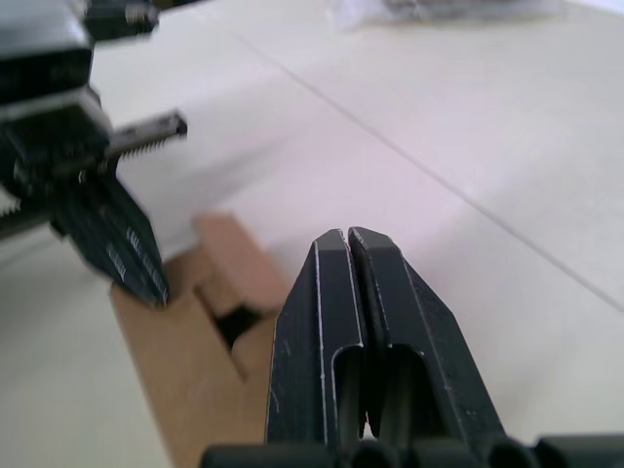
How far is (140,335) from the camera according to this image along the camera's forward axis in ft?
0.54

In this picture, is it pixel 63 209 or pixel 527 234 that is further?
pixel 527 234

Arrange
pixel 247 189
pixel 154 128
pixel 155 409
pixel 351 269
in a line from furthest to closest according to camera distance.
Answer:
pixel 247 189
pixel 154 128
pixel 155 409
pixel 351 269

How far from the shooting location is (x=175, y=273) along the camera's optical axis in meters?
0.18

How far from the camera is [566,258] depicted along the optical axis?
24.8 cm

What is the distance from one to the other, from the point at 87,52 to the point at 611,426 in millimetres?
288

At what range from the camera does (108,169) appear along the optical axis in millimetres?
191

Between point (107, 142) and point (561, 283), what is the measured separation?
0.887 feet

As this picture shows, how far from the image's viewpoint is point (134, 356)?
16.1 centimetres

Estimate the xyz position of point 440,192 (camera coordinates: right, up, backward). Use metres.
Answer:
(0.104, 0.029, -0.297)

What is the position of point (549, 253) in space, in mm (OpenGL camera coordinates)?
(162, -16, -252)

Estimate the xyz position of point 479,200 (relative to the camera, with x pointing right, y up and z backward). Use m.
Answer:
(0.131, 0.022, -0.289)

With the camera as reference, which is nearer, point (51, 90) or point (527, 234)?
point (51, 90)

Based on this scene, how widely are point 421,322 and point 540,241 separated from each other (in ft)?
0.80

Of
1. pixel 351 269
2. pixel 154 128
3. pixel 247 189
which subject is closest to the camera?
pixel 351 269

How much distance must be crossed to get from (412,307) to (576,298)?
220 mm

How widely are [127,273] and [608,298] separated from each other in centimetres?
26.7

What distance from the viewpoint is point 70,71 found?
155mm

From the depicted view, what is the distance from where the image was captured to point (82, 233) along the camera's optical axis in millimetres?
168

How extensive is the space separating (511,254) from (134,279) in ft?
0.75

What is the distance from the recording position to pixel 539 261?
0.25m

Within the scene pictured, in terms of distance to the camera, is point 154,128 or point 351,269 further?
point 154,128

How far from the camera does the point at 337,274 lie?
71 millimetres
